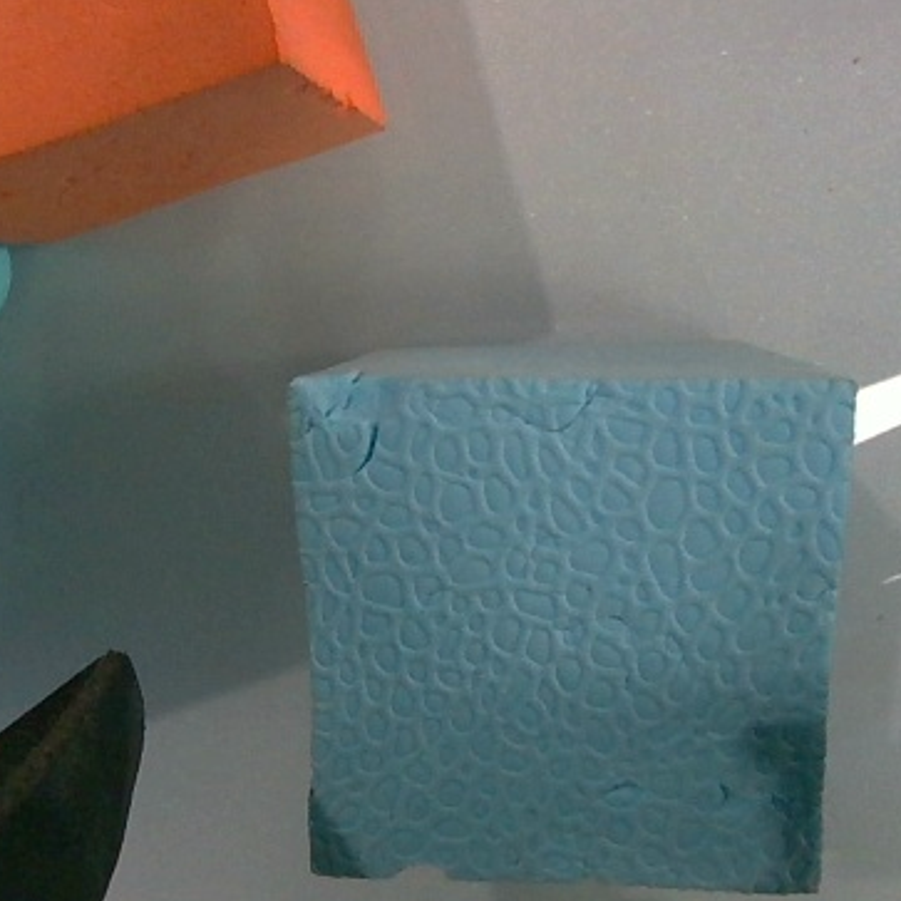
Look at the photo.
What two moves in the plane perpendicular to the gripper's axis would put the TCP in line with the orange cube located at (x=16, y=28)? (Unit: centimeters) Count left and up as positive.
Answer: +5.4, +5.9
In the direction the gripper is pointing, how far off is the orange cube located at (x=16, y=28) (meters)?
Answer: 0.038
